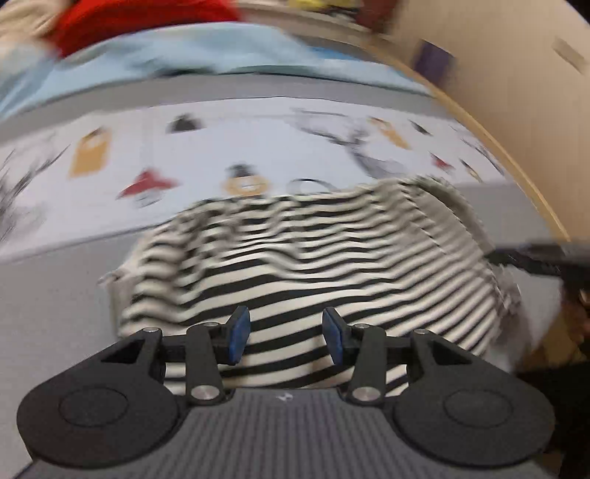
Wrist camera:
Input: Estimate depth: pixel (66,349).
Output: 185 millimetres
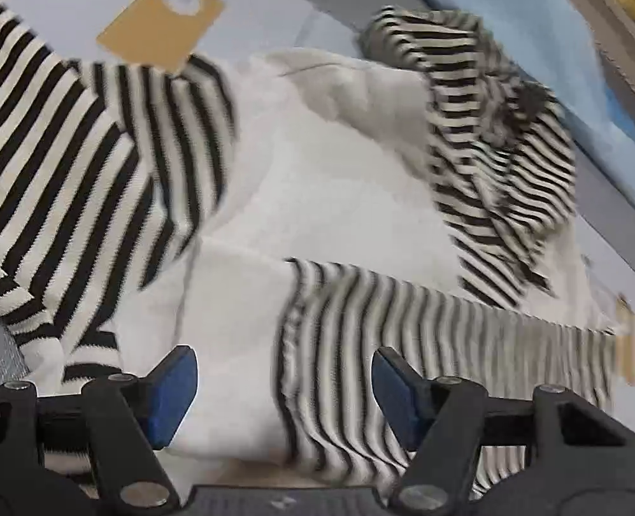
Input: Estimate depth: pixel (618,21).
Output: 953 millimetres
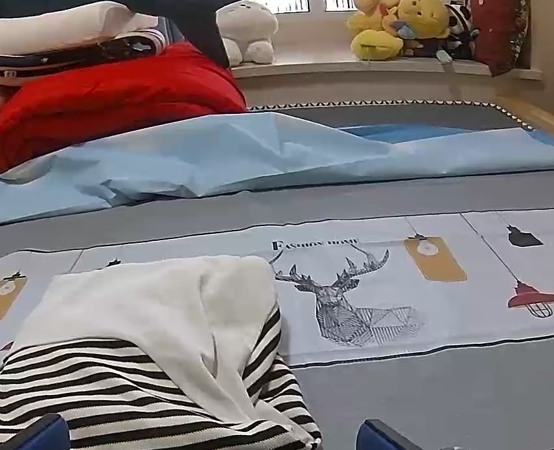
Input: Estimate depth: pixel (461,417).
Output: 378 millimetres
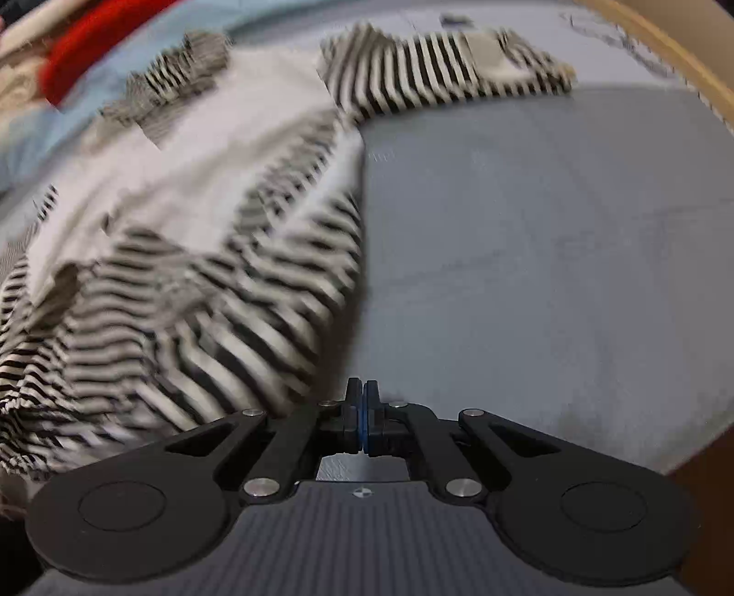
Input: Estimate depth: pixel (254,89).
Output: 373 millimetres
